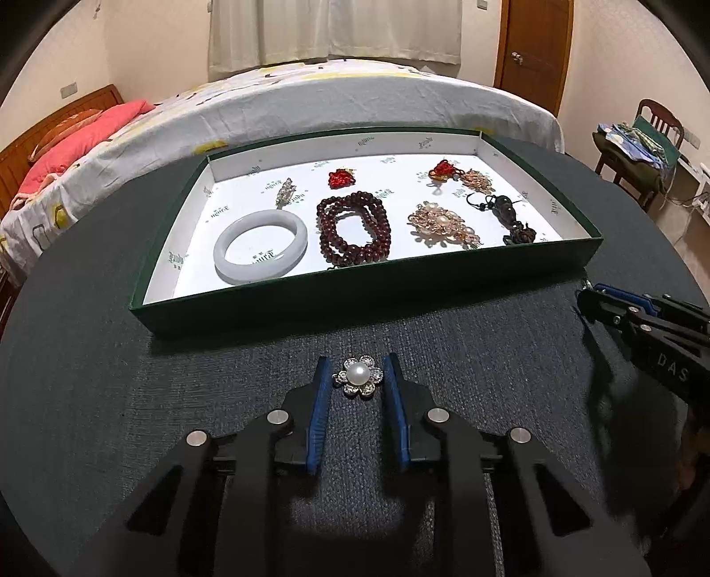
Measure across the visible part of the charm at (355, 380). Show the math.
Actual span ≈ 2.2 cm
Endpoints: (345, 394), (373, 358)
Apparent span = √((373 − 345)² + (394 − 358)²) = 46 px
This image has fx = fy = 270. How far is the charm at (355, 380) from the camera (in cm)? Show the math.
Distance = focal length × actual span / apparent span = 270 × 2.2 / 46 = 12.9 cm
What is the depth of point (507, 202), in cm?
20.0
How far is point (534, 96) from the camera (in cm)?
146.1
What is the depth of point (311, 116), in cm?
42.5
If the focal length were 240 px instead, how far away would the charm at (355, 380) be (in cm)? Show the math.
Distance = focal length × actual span / apparent span = 240 × 2.2 / 46 = 11.5 cm
